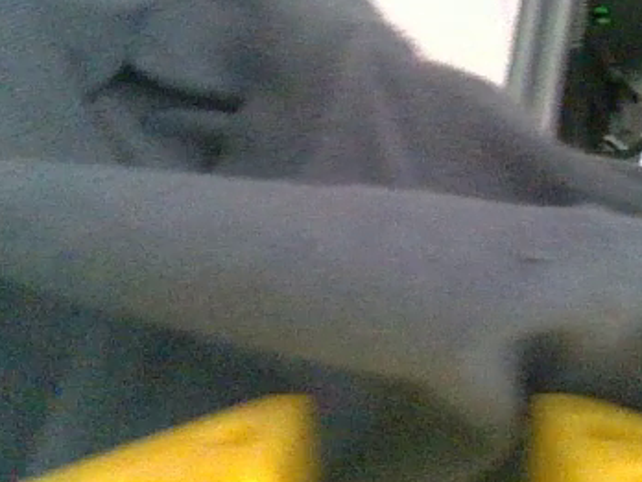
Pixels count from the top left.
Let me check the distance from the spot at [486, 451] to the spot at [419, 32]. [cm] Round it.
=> around 25 centimetres
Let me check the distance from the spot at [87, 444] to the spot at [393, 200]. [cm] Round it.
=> around 7 centimetres
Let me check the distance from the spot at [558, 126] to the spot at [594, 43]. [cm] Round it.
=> around 6 centimetres
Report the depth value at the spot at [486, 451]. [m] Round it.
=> around 0.09 metres
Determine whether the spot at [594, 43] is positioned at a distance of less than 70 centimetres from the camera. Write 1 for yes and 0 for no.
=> 1
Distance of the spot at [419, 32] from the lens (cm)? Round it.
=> around 31 centimetres
